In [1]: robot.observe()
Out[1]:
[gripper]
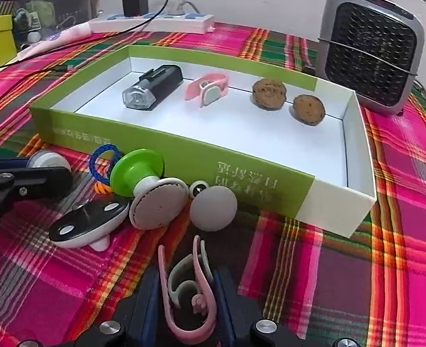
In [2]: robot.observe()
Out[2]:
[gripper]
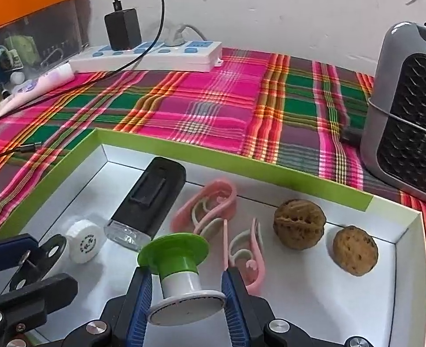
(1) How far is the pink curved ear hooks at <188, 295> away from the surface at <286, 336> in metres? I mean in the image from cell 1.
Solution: 0.057
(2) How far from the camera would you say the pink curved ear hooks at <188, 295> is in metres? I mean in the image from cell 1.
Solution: 0.114
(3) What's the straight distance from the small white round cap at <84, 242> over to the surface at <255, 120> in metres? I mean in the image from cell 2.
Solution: 0.188
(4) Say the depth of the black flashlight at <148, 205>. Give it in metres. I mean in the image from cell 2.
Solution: 0.155
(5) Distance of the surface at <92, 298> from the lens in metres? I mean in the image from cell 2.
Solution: 0.131
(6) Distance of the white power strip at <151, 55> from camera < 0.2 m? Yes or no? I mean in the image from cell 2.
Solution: No.
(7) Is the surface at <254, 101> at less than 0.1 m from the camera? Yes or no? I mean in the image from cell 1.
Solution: No.
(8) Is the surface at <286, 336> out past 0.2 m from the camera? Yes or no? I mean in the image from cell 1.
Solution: No.
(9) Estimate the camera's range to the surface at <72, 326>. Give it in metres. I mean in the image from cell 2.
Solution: 0.117
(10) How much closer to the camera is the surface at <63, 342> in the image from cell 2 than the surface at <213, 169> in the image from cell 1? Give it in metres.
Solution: 0.089
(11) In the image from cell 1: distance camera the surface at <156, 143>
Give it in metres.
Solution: 0.149
